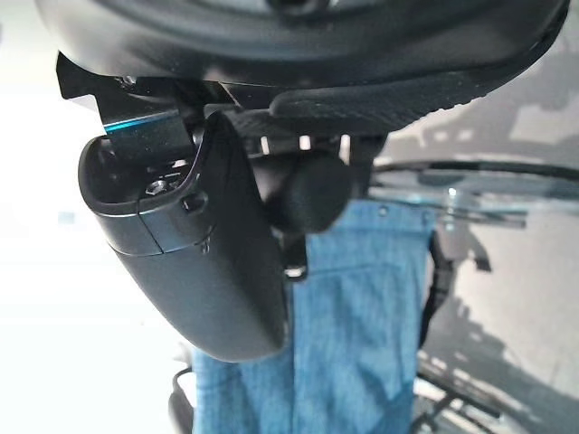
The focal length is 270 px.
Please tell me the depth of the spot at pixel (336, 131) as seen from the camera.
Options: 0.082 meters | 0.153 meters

0.082 meters

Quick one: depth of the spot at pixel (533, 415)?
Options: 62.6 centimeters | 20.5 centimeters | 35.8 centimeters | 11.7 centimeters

62.6 centimeters

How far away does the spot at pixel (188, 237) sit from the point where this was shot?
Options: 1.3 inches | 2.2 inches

2.2 inches

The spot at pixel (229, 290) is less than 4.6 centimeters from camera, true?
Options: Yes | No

No

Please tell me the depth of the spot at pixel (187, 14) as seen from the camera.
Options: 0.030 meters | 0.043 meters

0.043 meters

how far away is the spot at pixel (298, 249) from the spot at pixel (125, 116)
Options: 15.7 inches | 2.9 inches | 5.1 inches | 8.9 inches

2.9 inches

